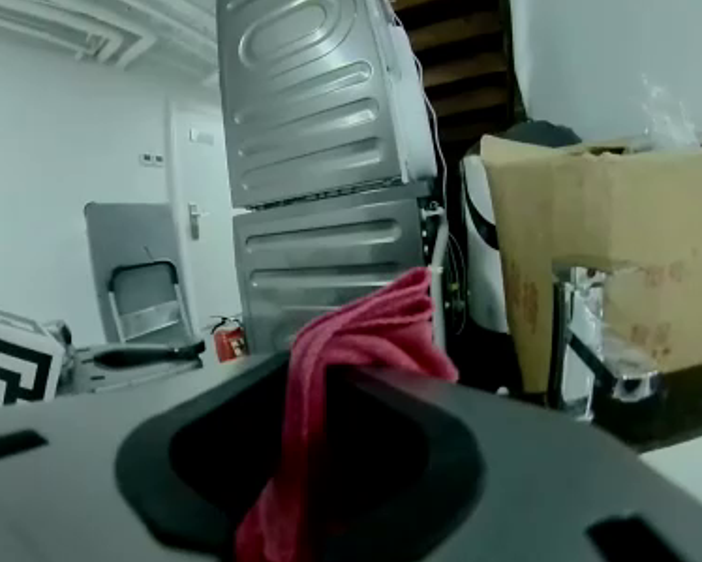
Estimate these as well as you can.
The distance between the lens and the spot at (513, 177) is 1.4 ft.
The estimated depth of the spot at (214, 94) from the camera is 7.2 ft.
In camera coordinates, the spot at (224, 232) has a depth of 8.0 ft.
